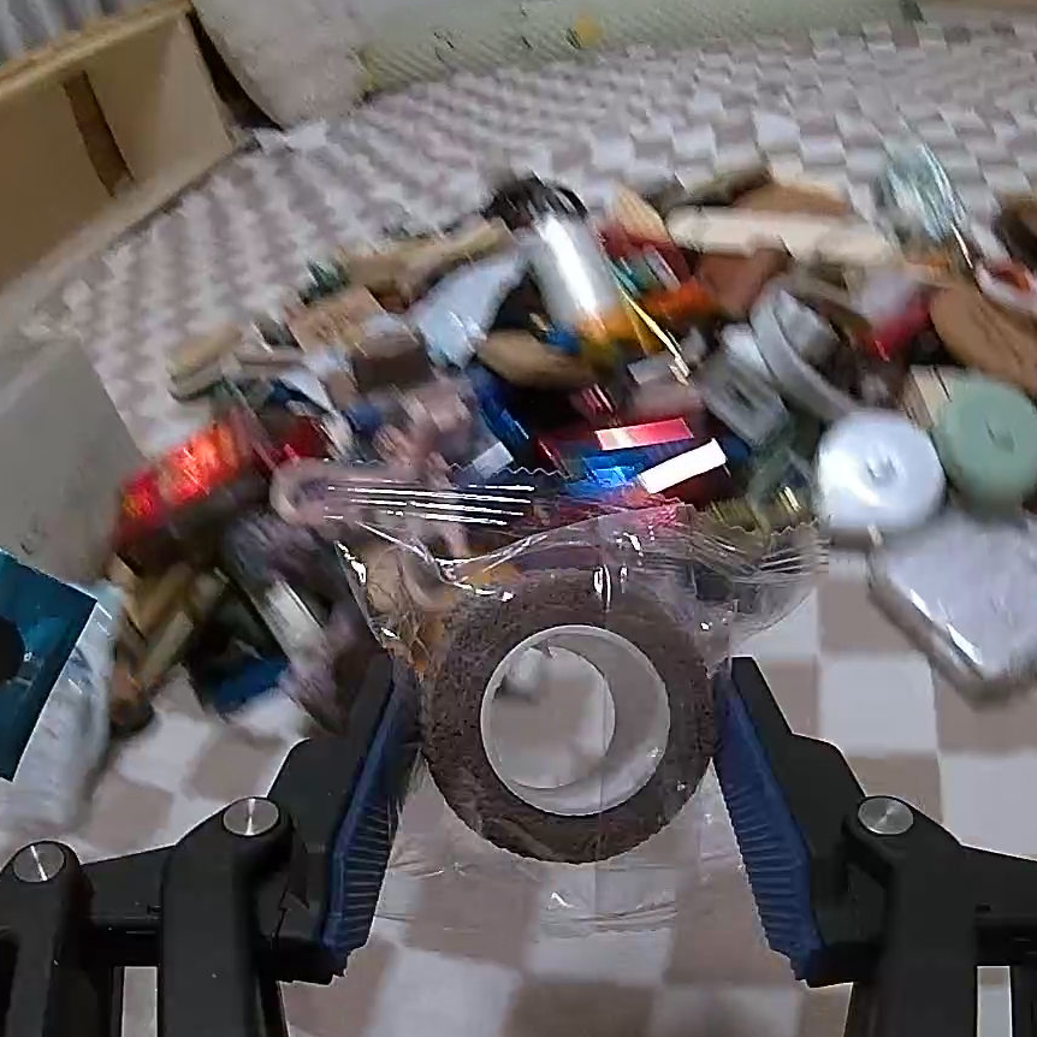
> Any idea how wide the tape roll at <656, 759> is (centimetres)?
Approx. 4.4cm
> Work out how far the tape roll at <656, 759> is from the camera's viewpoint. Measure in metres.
Approx. 0.104m
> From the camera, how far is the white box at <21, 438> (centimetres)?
Approx. 29.9cm
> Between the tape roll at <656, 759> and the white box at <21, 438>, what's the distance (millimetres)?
Approx. 352mm
